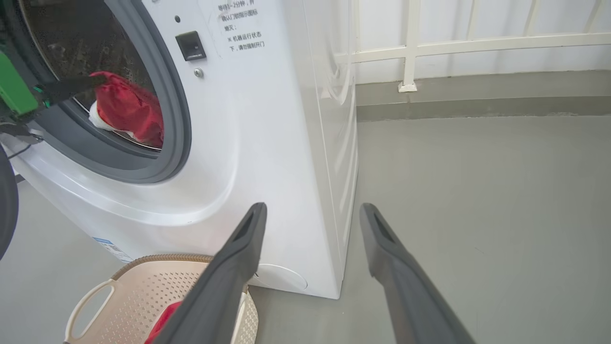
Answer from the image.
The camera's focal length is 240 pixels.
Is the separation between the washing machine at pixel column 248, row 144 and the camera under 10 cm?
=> no
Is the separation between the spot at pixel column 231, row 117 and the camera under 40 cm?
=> yes
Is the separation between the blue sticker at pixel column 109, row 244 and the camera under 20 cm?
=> no
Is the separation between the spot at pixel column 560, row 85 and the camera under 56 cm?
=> no
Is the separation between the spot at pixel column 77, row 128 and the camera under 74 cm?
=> yes
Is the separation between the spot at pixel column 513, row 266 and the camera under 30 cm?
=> no
